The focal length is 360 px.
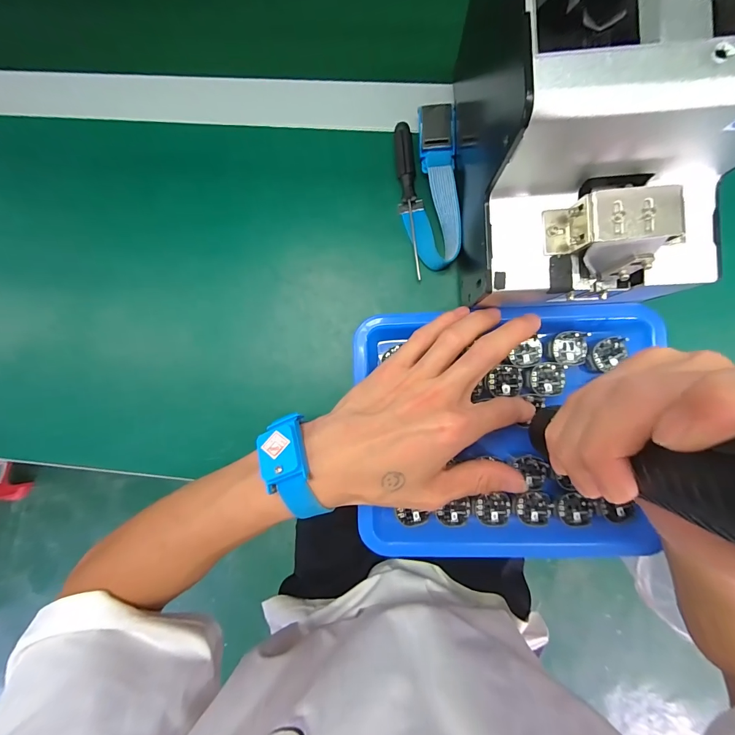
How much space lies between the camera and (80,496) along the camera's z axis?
47.98 inches

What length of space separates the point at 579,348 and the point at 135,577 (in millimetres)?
356

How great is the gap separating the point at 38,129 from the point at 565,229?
433 millimetres

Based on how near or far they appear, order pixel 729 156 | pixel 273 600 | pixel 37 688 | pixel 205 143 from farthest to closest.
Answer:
pixel 273 600
pixel 205 143
pixel 37 688
pixel 729 156

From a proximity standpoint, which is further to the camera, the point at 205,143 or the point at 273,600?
the point at 273,600

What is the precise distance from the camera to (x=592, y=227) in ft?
0.591

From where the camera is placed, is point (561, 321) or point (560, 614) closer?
point (561, 321)

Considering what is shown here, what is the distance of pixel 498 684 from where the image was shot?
0.249 m

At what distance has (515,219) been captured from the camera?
201 mm

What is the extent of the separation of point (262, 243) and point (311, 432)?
184 millimetres

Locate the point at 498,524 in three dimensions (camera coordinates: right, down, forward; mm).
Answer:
(96, 115, 262)

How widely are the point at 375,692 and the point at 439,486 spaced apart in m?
0.157

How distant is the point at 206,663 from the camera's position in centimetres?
24.7

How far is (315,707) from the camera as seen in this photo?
227 mm

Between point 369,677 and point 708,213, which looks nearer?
point 708,213

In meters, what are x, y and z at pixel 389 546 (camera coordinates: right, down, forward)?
(0.016, 0.128, 0.256)

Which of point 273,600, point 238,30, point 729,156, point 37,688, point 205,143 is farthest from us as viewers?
point 273,600

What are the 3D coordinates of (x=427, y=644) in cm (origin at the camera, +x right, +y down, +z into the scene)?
(4.8, 22.0, 28.3)

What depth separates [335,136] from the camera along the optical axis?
0.291 metres

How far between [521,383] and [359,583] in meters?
0.310

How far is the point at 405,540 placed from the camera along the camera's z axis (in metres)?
0.258

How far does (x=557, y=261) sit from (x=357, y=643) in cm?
30.8

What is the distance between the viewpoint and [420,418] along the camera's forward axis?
212 millimetres
